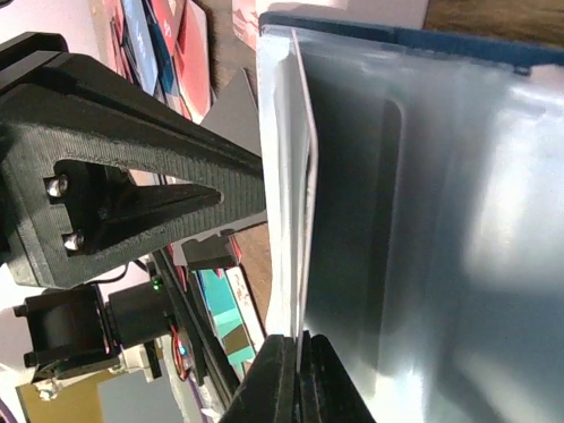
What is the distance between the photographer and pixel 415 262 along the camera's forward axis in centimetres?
8.8

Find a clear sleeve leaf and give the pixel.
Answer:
(290, 155)

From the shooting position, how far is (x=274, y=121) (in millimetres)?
115

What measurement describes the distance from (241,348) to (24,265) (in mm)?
145

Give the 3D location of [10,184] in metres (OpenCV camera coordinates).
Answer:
(-0.077, -0.008, 0.126)

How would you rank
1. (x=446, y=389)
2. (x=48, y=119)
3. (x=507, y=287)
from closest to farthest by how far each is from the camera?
(x=507, y=287)
(x=446, y=389)
(x=48, y=119)

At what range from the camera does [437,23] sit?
7.1cm

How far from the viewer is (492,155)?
0.065m

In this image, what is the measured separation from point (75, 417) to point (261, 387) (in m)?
4.187

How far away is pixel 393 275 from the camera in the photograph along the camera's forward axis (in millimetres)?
96

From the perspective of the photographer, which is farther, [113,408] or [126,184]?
[113,408]

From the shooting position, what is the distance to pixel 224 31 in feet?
0.520

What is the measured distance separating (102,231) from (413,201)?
0.368 feet

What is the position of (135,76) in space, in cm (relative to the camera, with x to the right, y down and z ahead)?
(-10.8, -10.0, 32.5)

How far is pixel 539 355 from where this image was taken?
65 mm

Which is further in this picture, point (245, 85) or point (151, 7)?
point (151, 7)

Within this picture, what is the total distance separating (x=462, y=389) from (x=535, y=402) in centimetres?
1.7

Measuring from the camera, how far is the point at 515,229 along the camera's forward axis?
64mm
